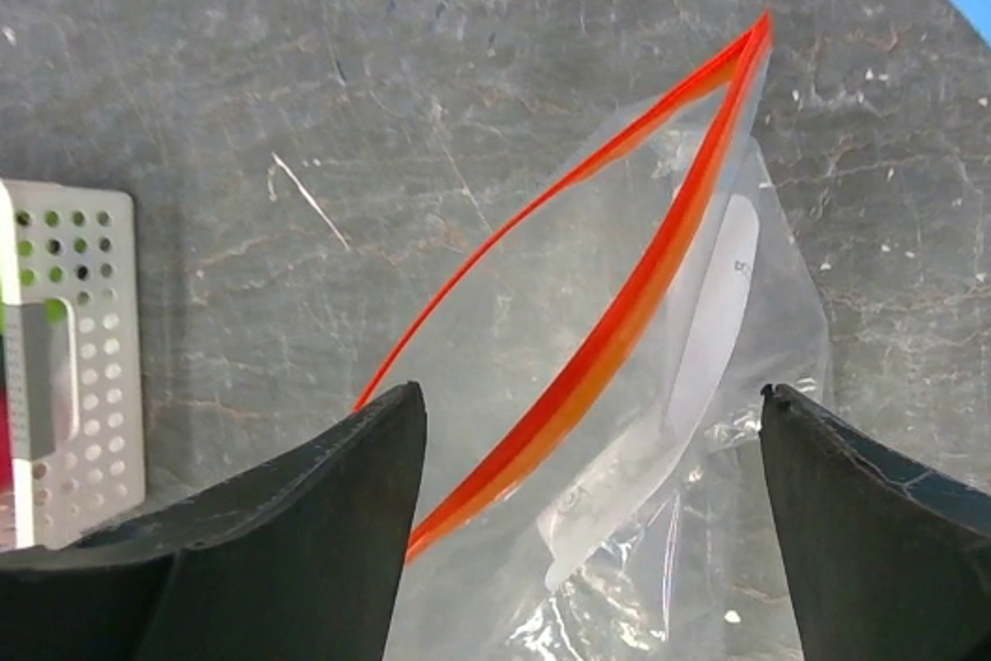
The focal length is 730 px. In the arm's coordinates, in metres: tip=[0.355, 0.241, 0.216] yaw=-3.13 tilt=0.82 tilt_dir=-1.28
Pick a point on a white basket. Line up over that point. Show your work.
White basket: at (72, 375)
Going straight down, the gripper lands at: (714, 301)
Offset right in the picture ≈ -0.339 m
Offset up in the picture ≈ -0.043 m
Picture right, in the arm's axes = (cos(yaw), sin(yaw)) = (cos(-3.13), sin(-3.13)) = (-1.000, -0.012)
Picture up, in the arm's axes = (-sin(yaw), cos(yaw)) = (0.012, -1.000)
Move = offset right × picture right + offset up × picture up = -0.339 × (-1.000, -0.012) + (-0.043) × (0.012, -1.000) = (0.338, 0.047) m
Target = tip + move = (0.355, 0.241) + (0.338, 0.047) = (0.693, 0.288) m
Length of the move = √(0.338² + 0.047²) = 0.341 m
Lined up before moving (within 0.02 m)? 0.341 ≥ 0.02, so no
